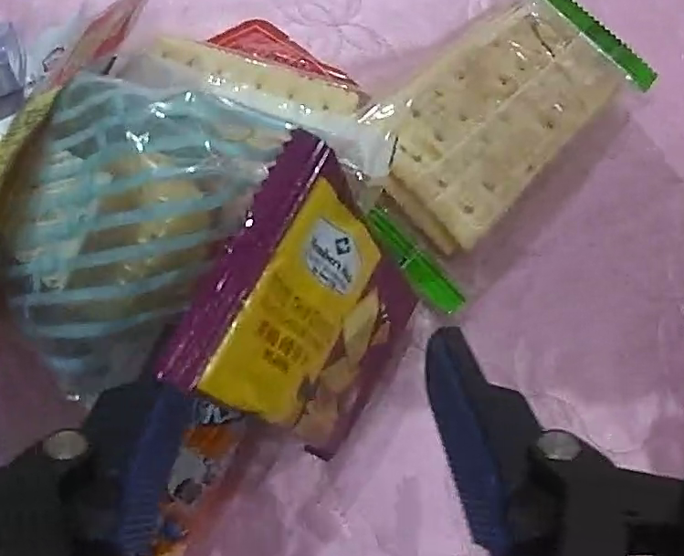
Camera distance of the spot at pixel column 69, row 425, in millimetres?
133 mm.
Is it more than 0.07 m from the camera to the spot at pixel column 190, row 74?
Yes.
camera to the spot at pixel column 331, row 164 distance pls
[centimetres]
10.4 cm.
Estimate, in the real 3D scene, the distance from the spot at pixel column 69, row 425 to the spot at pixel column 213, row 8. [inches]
5.6 in.
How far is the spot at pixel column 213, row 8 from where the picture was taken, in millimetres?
175 mm.
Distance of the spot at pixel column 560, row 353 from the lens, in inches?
6.0 in.
